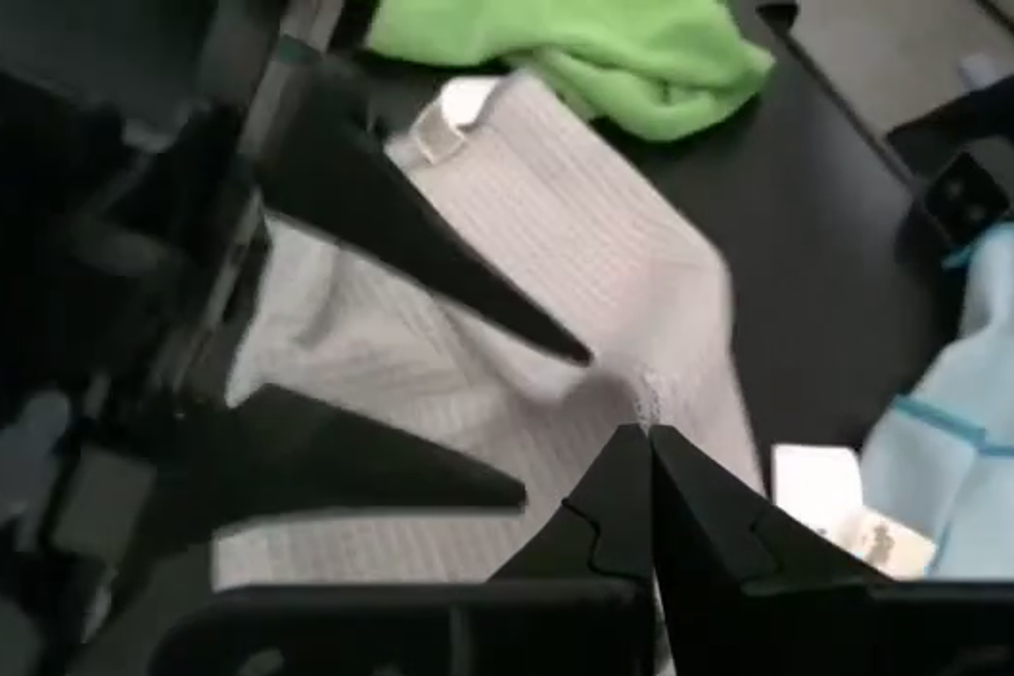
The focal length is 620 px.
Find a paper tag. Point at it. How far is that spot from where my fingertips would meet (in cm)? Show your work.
Where the fingertips would meet: pixel (649, 460), depth ≈ 11.0 cm
Paper tag: pixel (886, 544), depth ≈ 24.4 cm
Forward = object depth − fingertip depth = 24.4 − 11.0 = 13.4 cm
Right of the fingertips ≈ 10.6 cm
Down from the fingertips ≈ 5.7 cm
Distance = √(forward² + right² + down²) = √(13.4² + 10.6² + 5.7²) = 18.0 cm
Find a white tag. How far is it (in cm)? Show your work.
Location: (819, 485)
Opposite edges: (775, 494), (861, 494)
Size in pixels = 861 − 775 = 86 px
True size ≈ 3.5 cm
Depth = focal length × true size / size in pixels = 620 × 3.5 / 86 = 25.2 cm
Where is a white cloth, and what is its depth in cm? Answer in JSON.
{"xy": [353, 341], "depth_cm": 26.3}
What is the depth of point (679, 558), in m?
0.081
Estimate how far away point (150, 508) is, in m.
0.114
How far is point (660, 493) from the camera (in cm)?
8.6
